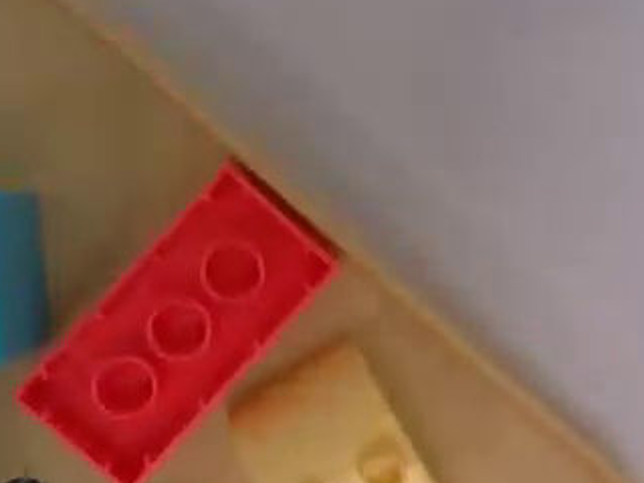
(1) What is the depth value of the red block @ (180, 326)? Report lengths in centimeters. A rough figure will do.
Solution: ~17cm
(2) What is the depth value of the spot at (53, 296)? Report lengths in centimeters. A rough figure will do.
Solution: ~18cm
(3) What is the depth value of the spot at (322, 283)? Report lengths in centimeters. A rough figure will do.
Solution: ~17cm
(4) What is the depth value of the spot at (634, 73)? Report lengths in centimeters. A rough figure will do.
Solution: ~18cm
